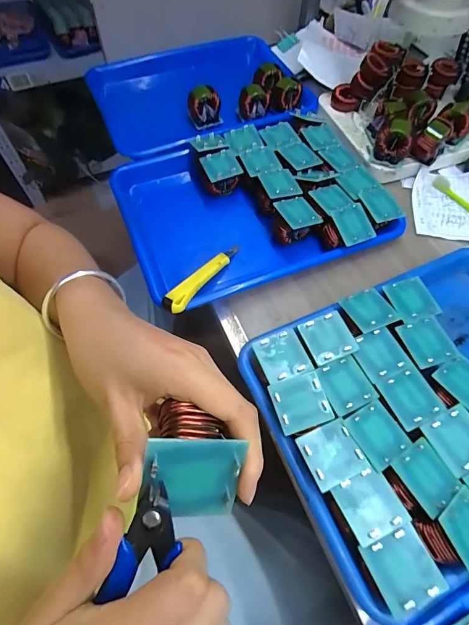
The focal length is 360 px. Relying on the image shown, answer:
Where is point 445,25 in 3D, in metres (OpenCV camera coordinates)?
(0.242, -0.329, 0.408)

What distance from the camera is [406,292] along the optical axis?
1.240 ft

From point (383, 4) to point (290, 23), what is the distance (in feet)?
0.573

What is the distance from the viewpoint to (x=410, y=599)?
251 mm

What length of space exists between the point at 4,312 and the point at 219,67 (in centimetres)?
65.8

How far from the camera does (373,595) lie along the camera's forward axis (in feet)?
0.873

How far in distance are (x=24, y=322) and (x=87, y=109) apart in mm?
1439

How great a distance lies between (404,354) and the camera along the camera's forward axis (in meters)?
0.346

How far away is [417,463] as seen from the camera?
0.296 meters

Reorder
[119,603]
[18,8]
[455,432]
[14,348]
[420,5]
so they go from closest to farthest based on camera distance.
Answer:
[119,603]
[14,348]
[455,432]
[420,5]
[18,8]

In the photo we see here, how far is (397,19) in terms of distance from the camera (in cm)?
42.2

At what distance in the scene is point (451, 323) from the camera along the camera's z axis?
16.43 inches

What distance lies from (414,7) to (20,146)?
140.7 centimetres

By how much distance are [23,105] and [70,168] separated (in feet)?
0.904

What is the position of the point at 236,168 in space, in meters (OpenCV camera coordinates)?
(0.003, -0.188, 0.466)

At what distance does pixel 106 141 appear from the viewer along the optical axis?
140.7 centimetres

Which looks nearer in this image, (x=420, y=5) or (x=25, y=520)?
(x=25, y=520)

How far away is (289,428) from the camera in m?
0.309

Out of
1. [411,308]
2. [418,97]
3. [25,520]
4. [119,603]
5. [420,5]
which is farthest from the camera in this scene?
[418,97]

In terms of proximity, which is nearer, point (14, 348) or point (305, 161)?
point (14, 348)

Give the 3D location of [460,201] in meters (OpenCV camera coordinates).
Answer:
(0.323, -0.159, 0.509)

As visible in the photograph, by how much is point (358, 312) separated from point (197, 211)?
0.868 ft

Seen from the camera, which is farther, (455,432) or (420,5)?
(420,5)
